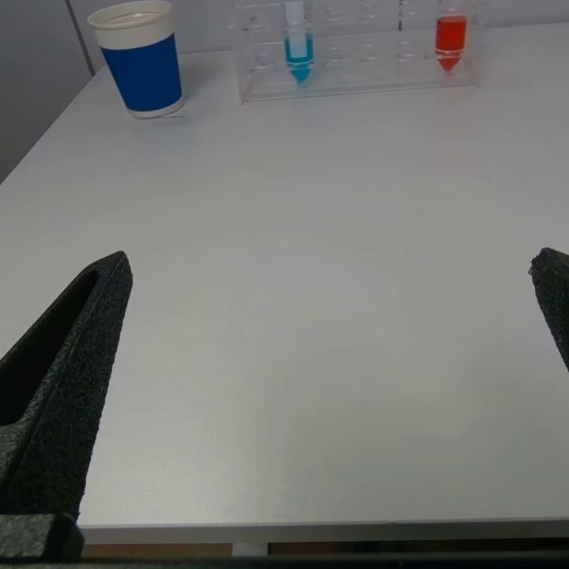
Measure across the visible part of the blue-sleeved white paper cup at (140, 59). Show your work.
Physical span ≈ 6.6 cm
Edges: (108, 65), (176, 53)
Span in the image = √((176 - 108)² + (65 - 53)²) = 69 px
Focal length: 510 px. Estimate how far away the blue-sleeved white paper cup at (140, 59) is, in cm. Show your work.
Depth = focal length · physical span / span in the image = 510 · 6.6 / 69 = 48.8 cm
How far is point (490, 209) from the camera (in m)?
0.346
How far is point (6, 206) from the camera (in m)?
0.410
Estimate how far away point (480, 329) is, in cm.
27.0
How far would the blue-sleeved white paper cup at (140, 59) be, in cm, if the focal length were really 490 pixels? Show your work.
Depth = focal length · physical span / span in the image = 490 · 6.6 / 69 = 46.9 cm
